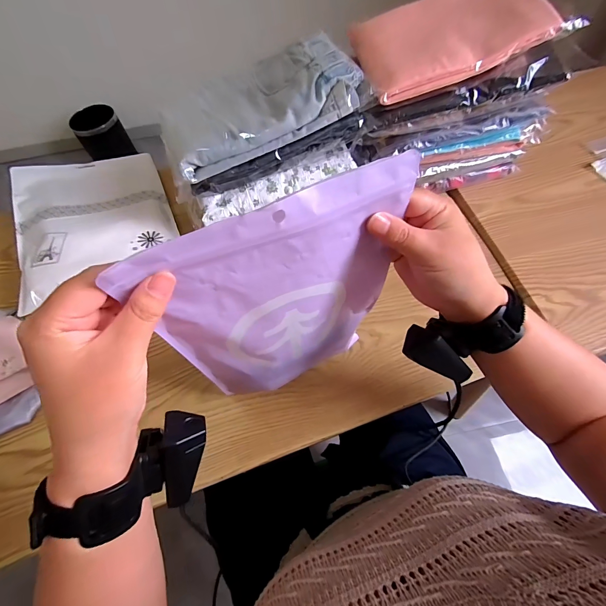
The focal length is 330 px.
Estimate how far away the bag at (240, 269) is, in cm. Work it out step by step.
Edges: (96, 286), (419, 162)
Actual size ≈ 29.8 cm
Size in pixels = √((419 - 96)² + (286 - 162)²) = 346 px
Depth = focal length × actual size / size in pixels = 330 × 29.8 / 346 = 28.4 cm
